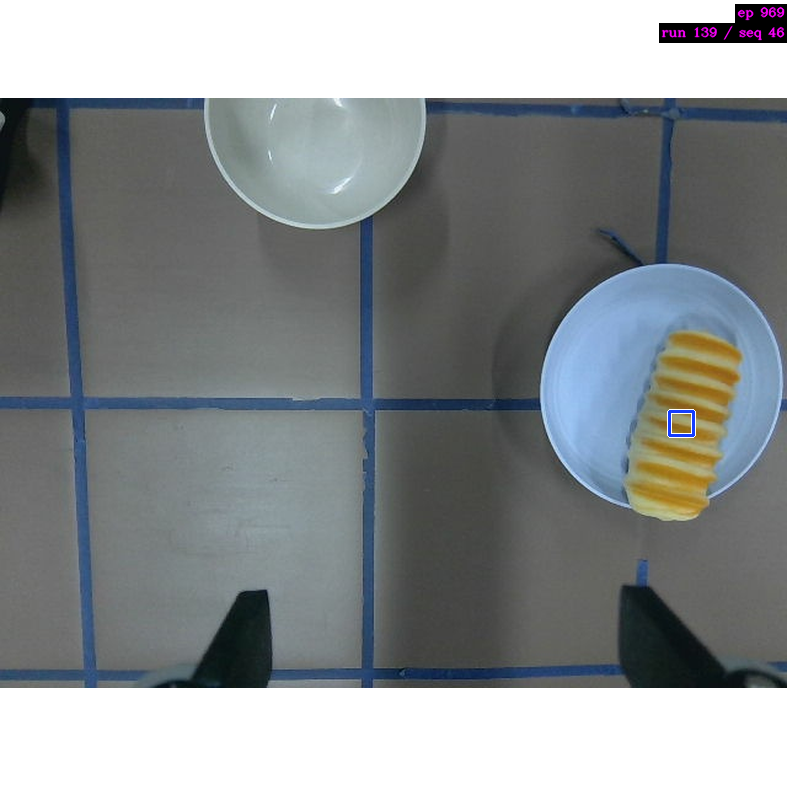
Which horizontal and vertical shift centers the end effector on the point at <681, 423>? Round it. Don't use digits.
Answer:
right twenty centimetres, up zero centimetres
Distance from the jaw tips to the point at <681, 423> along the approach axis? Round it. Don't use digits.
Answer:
twenty-eight centimetres
